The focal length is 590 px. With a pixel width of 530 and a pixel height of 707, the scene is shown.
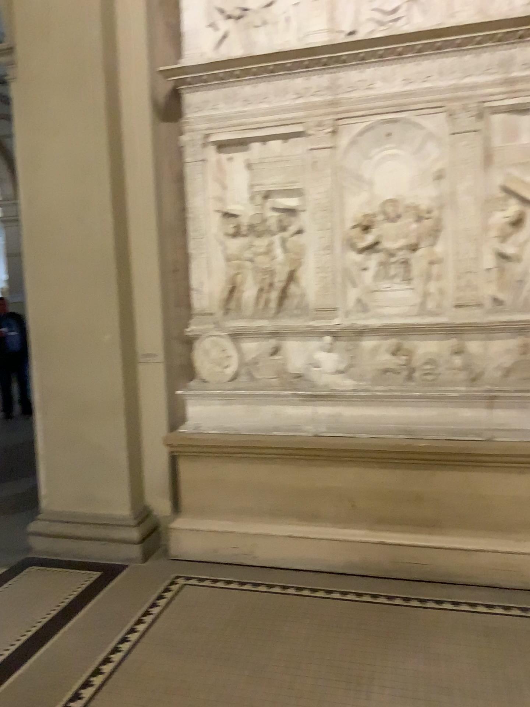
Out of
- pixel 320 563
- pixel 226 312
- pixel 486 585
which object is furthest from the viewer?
pixel 226 312

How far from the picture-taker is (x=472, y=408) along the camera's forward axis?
3.14m

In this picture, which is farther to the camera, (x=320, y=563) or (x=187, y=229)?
(x=187, y=229)

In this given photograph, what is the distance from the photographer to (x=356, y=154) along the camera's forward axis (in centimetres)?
330

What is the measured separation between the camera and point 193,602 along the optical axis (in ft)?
9.96

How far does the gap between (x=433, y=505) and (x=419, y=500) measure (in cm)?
8

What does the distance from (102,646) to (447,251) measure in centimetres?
262

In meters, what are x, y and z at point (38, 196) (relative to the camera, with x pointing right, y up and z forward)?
(-1.39, 0.95, 3.59)

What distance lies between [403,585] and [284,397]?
1190 mm

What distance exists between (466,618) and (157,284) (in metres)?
2.53

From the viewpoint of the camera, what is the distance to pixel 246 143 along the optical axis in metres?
3.44

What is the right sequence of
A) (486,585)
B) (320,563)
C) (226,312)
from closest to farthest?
(486,585)
(320,563)
(226,312)

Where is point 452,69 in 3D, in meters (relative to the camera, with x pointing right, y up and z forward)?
(0.98, 1.49, 3.10)

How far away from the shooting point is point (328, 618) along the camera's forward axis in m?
2.84

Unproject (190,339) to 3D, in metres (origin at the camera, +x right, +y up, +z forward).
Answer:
(-0.47, 0.07, 3.68)

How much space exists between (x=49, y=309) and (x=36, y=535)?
4.71 ft

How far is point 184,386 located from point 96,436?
2.07 feet

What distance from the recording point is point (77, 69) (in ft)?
11.3

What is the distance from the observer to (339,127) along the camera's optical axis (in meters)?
3.29

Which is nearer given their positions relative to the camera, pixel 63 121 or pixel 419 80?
pixel 419 80

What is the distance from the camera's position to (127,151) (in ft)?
11.7

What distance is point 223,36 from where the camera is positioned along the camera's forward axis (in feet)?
11.2
